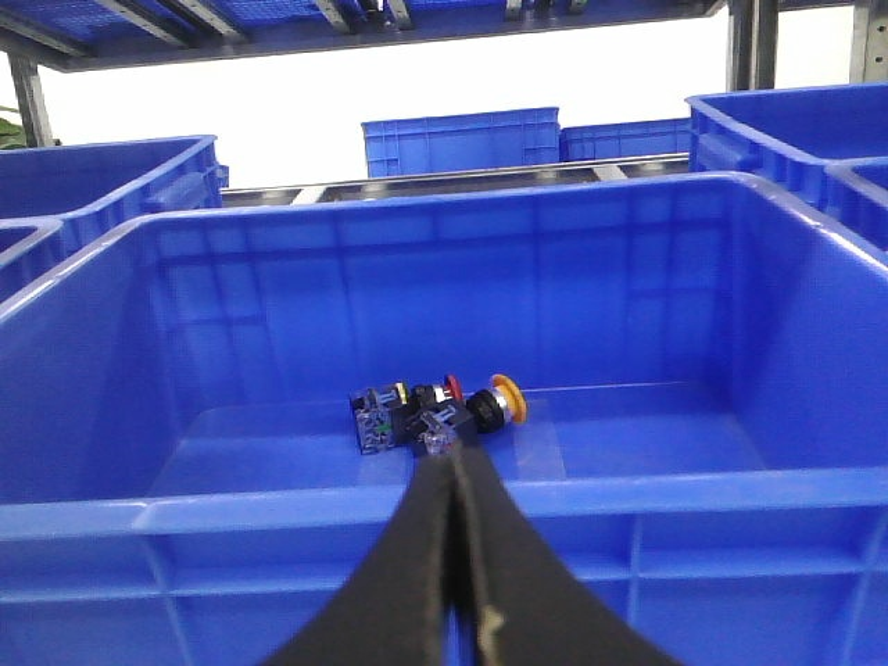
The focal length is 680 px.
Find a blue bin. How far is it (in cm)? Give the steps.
Pixel: (519, 138)
Edge pixels: (367, 150), (558, 134)
Span in pixels = √((558 - 367)² + (150 - 134)²) = 192 px
Physical span ≈ 42.5 cm
Distance from the camera = focal length · physical span / span in pixels = 680 · 42.5 / 192 = 150.5 cm
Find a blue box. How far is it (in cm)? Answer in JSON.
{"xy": [772, 149], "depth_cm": 54.2}
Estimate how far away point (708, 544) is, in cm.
19.8
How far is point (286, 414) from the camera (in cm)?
53.1
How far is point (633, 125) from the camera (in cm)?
184.9
